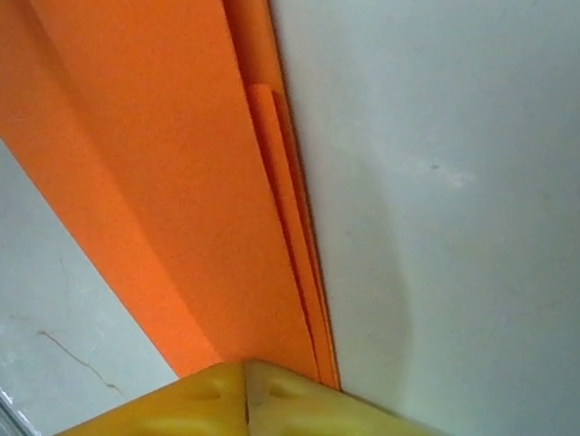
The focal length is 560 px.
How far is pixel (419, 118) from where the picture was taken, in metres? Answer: 0.059 metres.
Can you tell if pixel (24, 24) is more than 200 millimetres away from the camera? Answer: No.
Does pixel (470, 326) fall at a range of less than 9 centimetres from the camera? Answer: Yes.
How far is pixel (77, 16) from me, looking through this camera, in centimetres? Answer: 9.1 centimetres.
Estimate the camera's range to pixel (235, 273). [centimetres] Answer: 8.7 centimetres.
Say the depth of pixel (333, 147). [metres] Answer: 0.067 metres.
